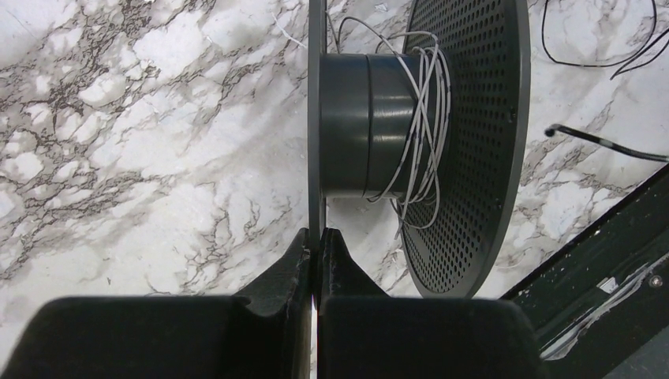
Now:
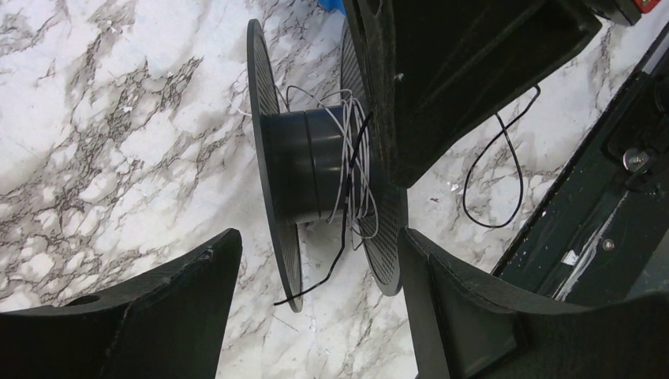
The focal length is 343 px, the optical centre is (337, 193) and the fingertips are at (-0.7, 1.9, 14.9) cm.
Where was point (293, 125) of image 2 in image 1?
[351, 72]
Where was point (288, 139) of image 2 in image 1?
[344, 89]
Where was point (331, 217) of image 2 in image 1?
[378, 197]
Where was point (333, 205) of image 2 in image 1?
[384, 186]
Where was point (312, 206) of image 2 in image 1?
[357, 181]
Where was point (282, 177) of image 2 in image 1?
[329, 138]
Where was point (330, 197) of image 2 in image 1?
[384, 175]
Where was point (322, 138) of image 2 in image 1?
[386, 97]
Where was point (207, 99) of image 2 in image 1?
[247, 9]
